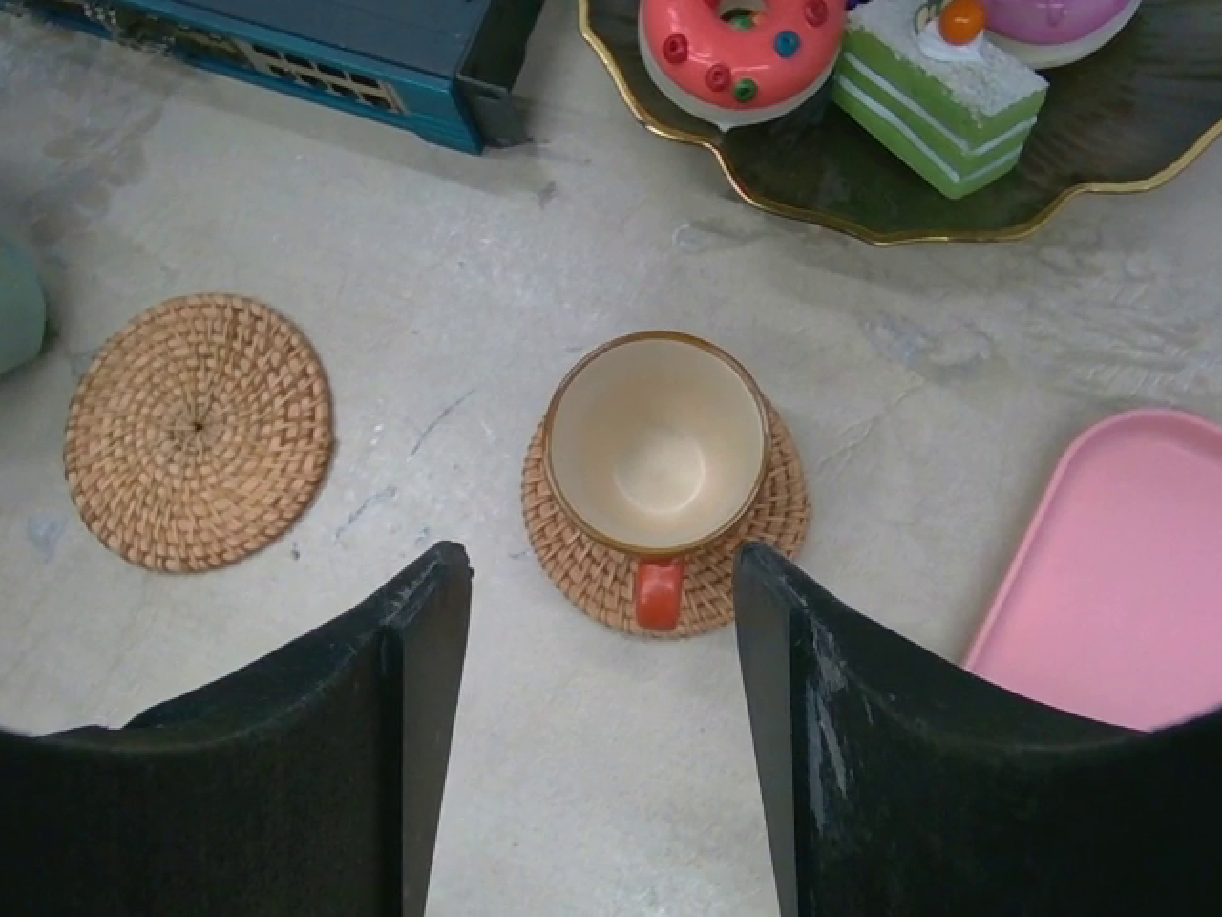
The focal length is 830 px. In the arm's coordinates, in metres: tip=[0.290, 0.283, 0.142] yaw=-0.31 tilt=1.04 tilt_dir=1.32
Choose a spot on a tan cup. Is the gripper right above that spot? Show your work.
Tan cup: at (657, 419)
Where the gripper would land: (634, 570)
Error right in the image ≈ 0.006 m
Error up in the image ≈ 0.044 m
Image right, in the arm's axes = (cos(yaw), sin(yaw)) = (cos(-0.31), sin(-0.31)) = (0.952, -0.305)
Image up, in the arm's axes = (-sin(yaw), cos(yaw)) = (0.305, 0.952)
Move = error right × image right + error up × image up = 0.006 × (0.952, -0.305) + 0.044 × (0.305, 0.952) = (0.019, 0.040) m
Target = tip + move = (0.290, 0.283) + (0.019, 0.040) = (0.309, 0.323) m
Distance to move = √(0.019² + 0.040²) = 0.044 m
Lined up (within 0.02 m)? 0.044 ≥ 0.02, so no
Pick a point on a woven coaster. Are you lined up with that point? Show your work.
Woven coaster: at (197, 428)
Where the gripper would land: (634, 570)
Error right in the image ≈ -0.169 m
Error up in the image ≈ 0.054 m
Image right, in the arm's axes = (cos(yaw), sin(yaw)) = (cos(-0.31), sin(-0.31)) = (0.952, -0.305)
Image up, in the arm's axes = (-sin(yaw), cos(yaw)) = (0.305, 0.952)
Move = error right × image right + error up × image up = -0.169 × (0.952, -0.305) + 0.054 × (0.305, 0.952) = (-0.144, 0.103) m
Target = tip + move = (0.290, 0.283) + (-0.144, 0.103) = (0.146, 0.386) m
Distance to move = √((-0.144)² + 0.103²) = 0.177 m
Lined up (within 0.02 m)? 0.177 ≥ 0.02, so no
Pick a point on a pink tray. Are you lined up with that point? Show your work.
Pink tray: at (1203, 587)
Where the gripper would land: (634, 570)
Error right in the image ≈ 0.181 m
Error up in the image ≈ -0.004 m
Image right, in the arm's axes = (cos(yaw), sin(yaw)) = (cos(-0.31), sin(-0.31)) = (0.952, -0.305)
Image up, in the arm's axes = (-sin(yaw), cos(yaw)) = (0.305, 0.952)
Move = error right × image right + error up × image up = 0.181 × (0.952, -0.305) + (-0.004) × (0.305, 0.952) = (0.171, -0.059) m
Target = tip + move = (0.290, 0.283) + (0.171, -0.059) = (0.461, 0.224) m
Distance to move = √(0.171² + (-0.059)²) = 0.181 m
Lined up (within 0.02 m)? 0.181 ≥ 0.02, so no
